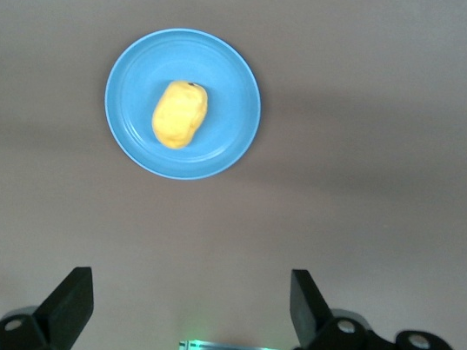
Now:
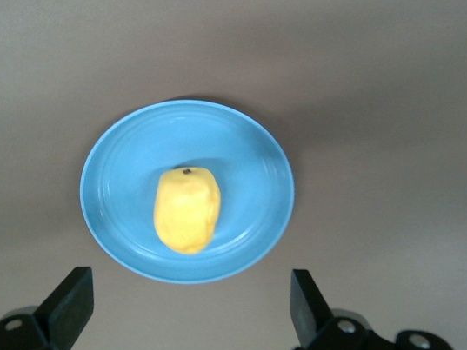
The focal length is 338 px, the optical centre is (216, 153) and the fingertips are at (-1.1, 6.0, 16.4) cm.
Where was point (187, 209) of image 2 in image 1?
[182, 107]
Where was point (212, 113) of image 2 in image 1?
[222, 54]
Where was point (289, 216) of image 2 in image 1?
[247, 148]
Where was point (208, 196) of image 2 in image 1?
[199, 105]
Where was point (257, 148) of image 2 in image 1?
[243, 91]
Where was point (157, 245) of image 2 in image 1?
[146, 137]
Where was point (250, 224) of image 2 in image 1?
[216, 148]
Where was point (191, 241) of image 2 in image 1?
[175, 133]
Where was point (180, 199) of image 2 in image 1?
[180, 98]
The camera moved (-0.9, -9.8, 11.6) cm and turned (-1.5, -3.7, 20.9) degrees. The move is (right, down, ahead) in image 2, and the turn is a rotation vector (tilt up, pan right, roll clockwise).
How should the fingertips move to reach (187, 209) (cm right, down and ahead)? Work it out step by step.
Same point in image 1: (182, 107)
Lens distortion: small
Corrected for the turn = (182, 107) rotated by (1.5, 3.7, -20.9) degrees = (188, 110)
Shift in y = 110 - 209 = -99 px
Pixels from centre = 110 - 153 = -43 px
Depth = (focal length · move down - pixels from centre · move ahead) / shift = (338 · (-9.8) - (-43) · 11.6) / (-99) = (-3312.4 - (-498.8)) / (-99) = -2813.6 / (-99) = 28.4 cm
Right of the camera = (x - centre x) · depth / focal length = (187 - 216) · 28.4 / 338 = -2.4 cm
Down from the camera = (y - centre y) · depth / focal length = (209 - 153) · 28.4 / 338 = 4.7 cm
From the fingertips = (right, down, depth) - fingertips = (-2.4, 4.7, 28.4) - (-1.1, 6.0, 16.4) = (-1.3, -1.3, 12.0) cm
Is that point where the fingertips would close? no
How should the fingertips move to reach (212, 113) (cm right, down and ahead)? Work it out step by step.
Same point in image 1: (222, 54)
Lens distortion: small
Corrected for the turn = (222, 54) rotated by (1.5, 3.7, -20.9) degrees = (206, 45)
Shift in y = 45 - 113 = -68 px
Pixels from centre = 45 - 153 = -108 px
Depth = (focal length · move down - pixels from centre · move ahead) / shift = (338 · (-9.8) - (-108) · 11.6) / (-68) = (-3312.4 - (-1252.8)) / (-68) = -2059.6 / (-68) = 30.3 cm
Right of the camera = (x - centre x) · depth / focal length = (212 - 216) · 30.3 / 338 = -0.4 cm
Down from the camera = (y - centre y) · depth / focal length = (113 - 153) · 30.3 / 338 = -3.6 cm
From the fingertips = (right, down, depth) - fingertips = (-0.4, -3.6, 30.3) - (-1.1, 6.0, 16.4) = (0.7, -9.6, 13.9) cm
Is that point where the fingertips would close? no
